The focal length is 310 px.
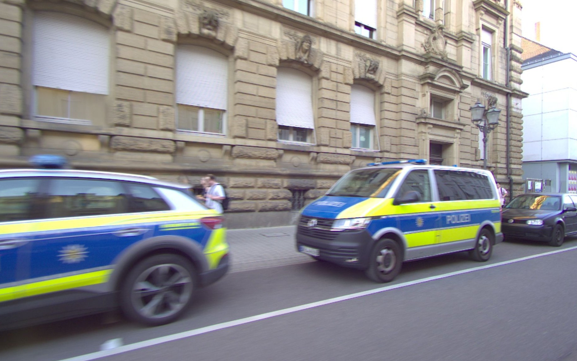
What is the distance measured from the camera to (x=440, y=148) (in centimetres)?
1638

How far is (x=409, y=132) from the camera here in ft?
47.4

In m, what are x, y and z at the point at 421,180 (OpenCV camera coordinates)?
(2.45, 0.01, 5.63)

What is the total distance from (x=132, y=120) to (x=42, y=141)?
2174 millimetres

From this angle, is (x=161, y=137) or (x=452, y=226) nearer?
(x=452, y=226)

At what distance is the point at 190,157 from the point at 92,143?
2.61m

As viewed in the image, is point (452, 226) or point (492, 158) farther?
point (492, 158)

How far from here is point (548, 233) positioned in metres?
8.32

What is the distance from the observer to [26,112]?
7.90m

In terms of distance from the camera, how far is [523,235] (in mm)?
8455

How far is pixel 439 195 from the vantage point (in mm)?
5379

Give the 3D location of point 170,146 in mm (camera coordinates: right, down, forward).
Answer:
(-3532, -993, 9300)

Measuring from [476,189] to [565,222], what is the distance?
4819mm

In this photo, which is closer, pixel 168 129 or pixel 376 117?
pixel 168 129

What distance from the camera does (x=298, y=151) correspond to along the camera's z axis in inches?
470

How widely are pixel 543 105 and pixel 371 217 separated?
94.1 ft

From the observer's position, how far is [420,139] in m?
14.7

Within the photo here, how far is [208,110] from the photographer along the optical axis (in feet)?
35.2

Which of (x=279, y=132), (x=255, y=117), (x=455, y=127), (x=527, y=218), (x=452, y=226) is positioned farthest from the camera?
(x=455, y=127)

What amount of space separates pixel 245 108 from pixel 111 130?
4.07 metres

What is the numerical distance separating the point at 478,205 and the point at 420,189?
5.88 ft

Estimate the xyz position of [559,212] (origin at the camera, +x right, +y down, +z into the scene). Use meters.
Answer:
(7.79, 0.89, 8.67)

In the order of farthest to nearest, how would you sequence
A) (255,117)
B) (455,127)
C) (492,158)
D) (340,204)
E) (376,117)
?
(492,158) > (455,127) > (376,117) > (255,117) > (340,204)
